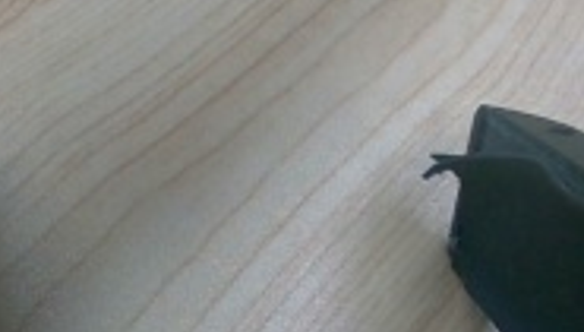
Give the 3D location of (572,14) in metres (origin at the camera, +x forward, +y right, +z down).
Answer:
(0.135, 0.049, -0.027)

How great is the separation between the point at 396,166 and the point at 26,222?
6.0 centimetres

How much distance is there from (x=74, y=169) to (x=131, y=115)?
0.52 inches

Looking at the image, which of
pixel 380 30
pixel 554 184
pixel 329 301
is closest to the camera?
pixel 554 184

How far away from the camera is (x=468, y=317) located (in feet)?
0.36

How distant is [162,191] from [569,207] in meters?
0.06

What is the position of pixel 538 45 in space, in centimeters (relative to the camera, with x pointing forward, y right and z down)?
(13.1, 4.2, -2.1)

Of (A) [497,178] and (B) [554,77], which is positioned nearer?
(A) [497,178]

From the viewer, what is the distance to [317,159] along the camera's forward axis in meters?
0.11

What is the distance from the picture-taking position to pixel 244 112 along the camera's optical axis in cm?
11.5

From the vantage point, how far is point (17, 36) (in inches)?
4.39

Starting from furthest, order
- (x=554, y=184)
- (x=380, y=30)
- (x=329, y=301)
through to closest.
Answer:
1. (x=380, y=30)
2. (x=329, y=301)
3. (x=554, y=184)

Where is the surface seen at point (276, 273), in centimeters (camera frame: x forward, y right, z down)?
(10.6, -0.3, 1.6)

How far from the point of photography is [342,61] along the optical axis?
0.401ft

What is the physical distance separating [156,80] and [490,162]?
0.05 m

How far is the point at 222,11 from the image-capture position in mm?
121

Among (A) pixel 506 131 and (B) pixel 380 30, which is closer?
(A) pixel 506 131

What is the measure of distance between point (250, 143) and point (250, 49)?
0.02 m

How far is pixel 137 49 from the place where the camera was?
4.54 inches

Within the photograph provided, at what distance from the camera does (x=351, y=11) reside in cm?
12.7

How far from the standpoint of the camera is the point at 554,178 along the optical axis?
8.1 cm

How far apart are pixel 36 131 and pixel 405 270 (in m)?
0.06
